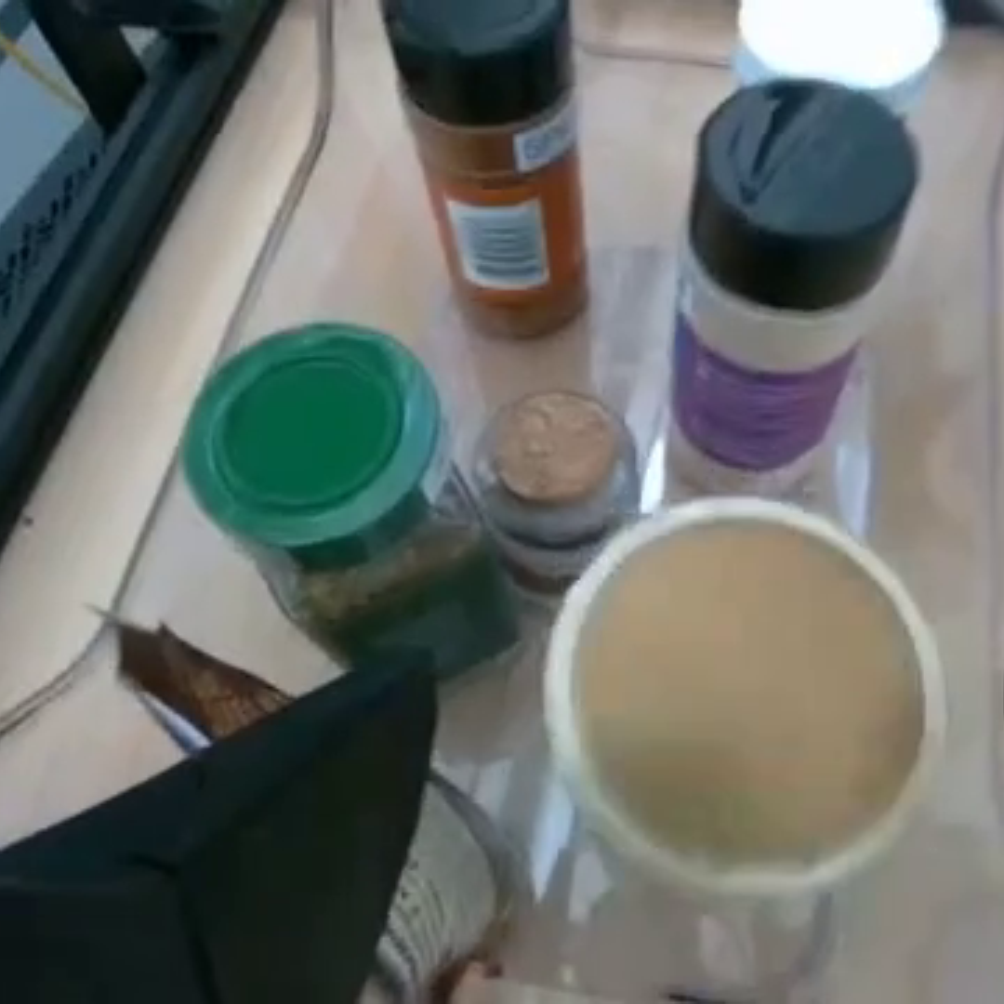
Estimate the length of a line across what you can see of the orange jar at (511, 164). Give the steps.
Physical span: about 3.8 cm
Edges: (426, 170), (579, 161)
Span in the image = sqrt((579 - 426)^2 + (170 - 161)^2) = 153 px
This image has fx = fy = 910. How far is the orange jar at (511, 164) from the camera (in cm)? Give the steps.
Depth = focal length * physical span / span in the image = 910 * 3.8 / 153 = 22.6 cm
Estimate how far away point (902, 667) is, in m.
0.127
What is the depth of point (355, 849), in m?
0.084
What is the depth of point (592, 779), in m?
0.121
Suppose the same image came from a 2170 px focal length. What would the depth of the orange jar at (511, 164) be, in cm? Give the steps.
Depth = focal length * physical span / span in the image = 2170 * 3.8 / 153 = 53.9 cm
